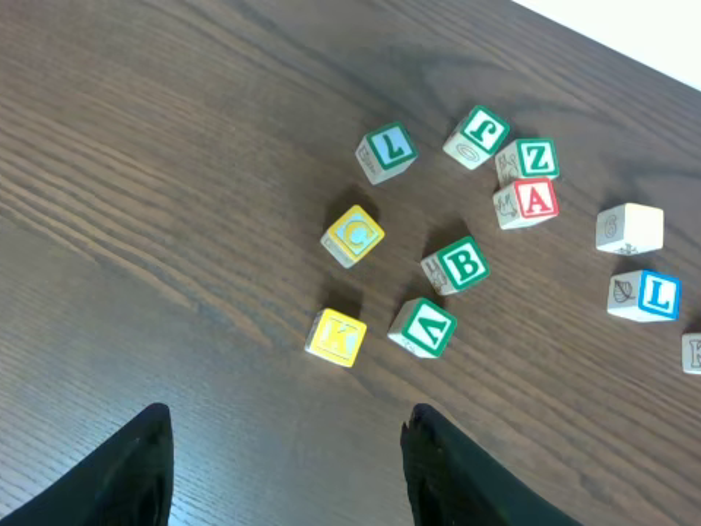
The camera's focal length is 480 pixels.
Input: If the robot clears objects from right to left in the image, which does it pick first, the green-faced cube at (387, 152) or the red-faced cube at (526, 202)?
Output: The red-faced cube
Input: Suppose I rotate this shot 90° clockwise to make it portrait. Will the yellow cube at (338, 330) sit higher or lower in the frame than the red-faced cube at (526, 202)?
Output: Higher
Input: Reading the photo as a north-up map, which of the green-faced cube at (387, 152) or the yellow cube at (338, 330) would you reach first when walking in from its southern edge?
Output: The yellow cube
